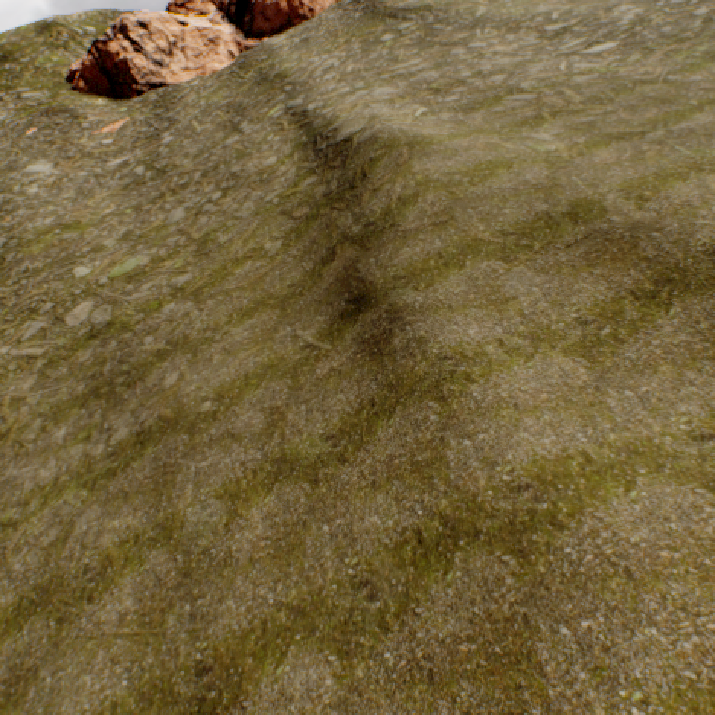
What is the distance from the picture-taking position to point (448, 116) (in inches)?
729

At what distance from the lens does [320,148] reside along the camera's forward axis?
20553 millimetres

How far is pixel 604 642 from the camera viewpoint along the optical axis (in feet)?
19.7

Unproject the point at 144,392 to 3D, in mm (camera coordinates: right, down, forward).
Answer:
(-6249, 993, 14987)

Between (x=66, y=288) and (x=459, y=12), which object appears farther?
(x=459, y=12)

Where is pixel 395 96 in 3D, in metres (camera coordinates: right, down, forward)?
(1.80, -12.05, 21.85)

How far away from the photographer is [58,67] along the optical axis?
49521 mm

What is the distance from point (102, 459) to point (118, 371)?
141 inches

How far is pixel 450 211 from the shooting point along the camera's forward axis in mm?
13256

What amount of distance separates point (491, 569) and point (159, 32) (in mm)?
50391

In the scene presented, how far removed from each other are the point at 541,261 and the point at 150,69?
42.1m

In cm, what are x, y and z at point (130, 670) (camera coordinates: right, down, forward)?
(-399, 552, 927)

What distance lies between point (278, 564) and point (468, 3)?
33.9m

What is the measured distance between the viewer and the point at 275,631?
8317 millimetres

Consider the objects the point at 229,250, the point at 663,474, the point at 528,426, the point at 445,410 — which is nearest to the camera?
the point at 663,474

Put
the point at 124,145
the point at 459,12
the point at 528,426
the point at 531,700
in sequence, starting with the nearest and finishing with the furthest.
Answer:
1. the point at 531,700
2. the point at 528,426
3. the point at 459,12
4. the point at 124,145

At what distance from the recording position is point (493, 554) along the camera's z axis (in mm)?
7284

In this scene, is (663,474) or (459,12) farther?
(459,12)

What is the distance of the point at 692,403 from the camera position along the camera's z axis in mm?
8017

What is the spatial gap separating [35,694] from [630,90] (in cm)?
2302

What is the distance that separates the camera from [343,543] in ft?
28.7

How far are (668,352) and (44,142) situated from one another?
40852 millimetres

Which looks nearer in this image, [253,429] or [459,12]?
[253,429]
